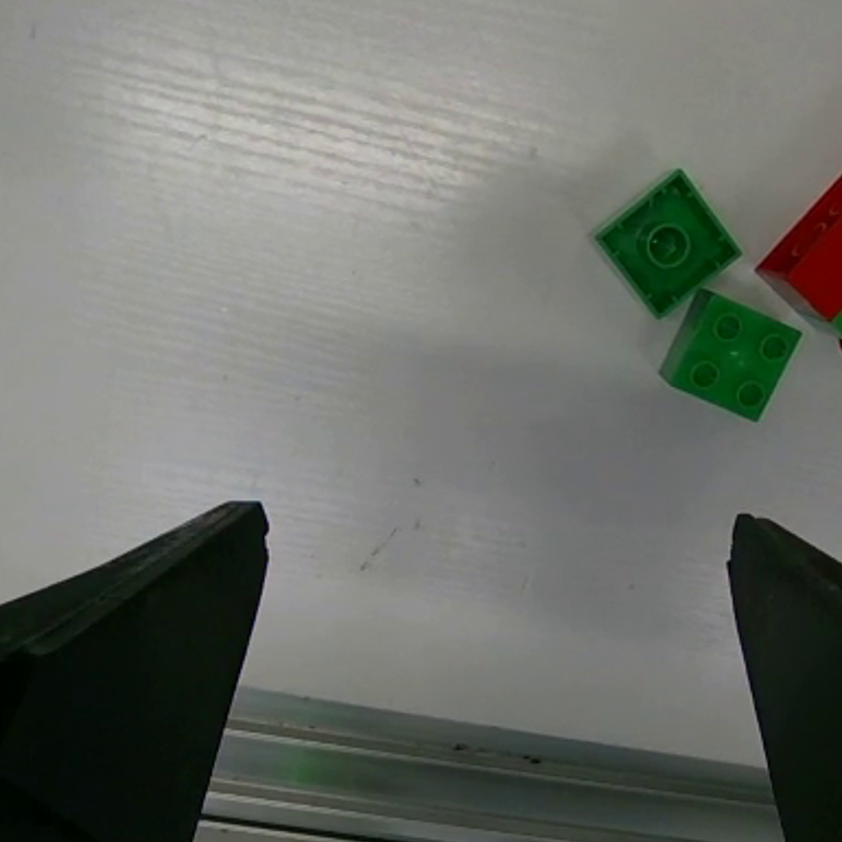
**What's the z-distance of the green brick seen at <665, 241> from the camera?
(A) 13.5 cm
(B) 49.7 cm
(C) 25.9 cm**
(C)

**2 cm: is the green brick seen at <665, 241> wider than that?
(A) Yes
(B) No**
(A)

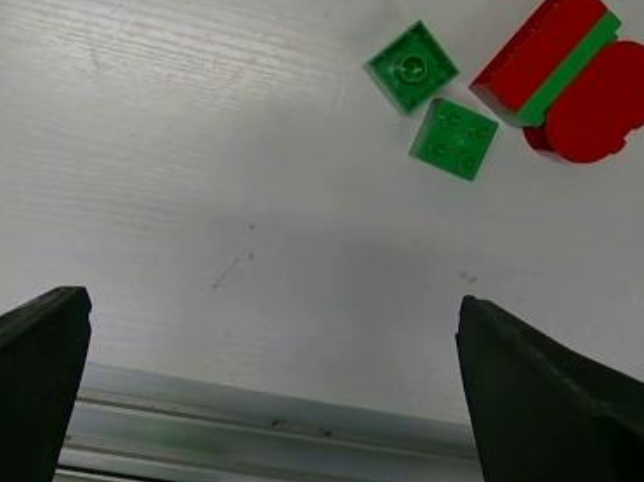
**What's the z-distance of the green brick seen at <453, 139> from the camera?
(A) 23.1 cm
(B) 16.0 cm
(C) 11.1 cm
(D) 33.3 cm**
(D)

